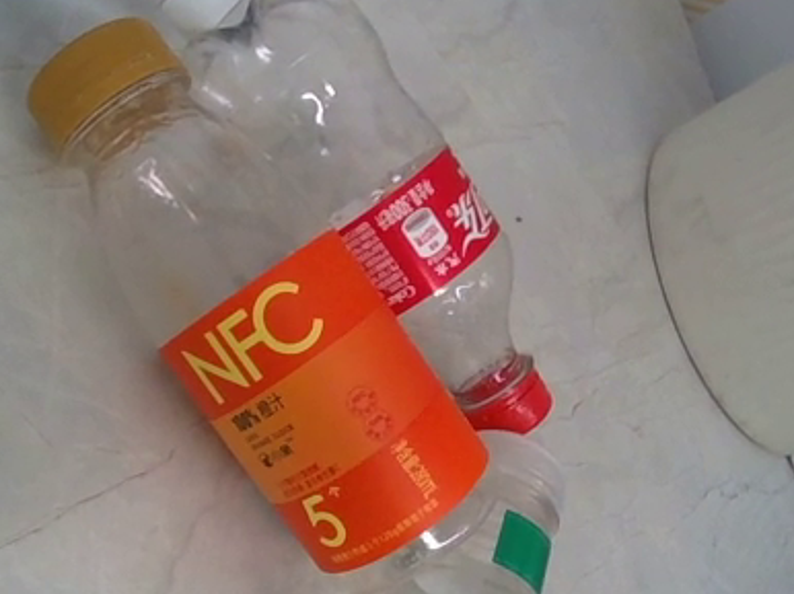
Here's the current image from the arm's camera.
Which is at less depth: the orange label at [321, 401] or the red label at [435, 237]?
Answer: the orange label
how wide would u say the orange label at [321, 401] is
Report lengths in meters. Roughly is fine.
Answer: 0.05 meters
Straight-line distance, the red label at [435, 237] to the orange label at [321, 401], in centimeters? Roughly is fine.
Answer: 7 centimeters
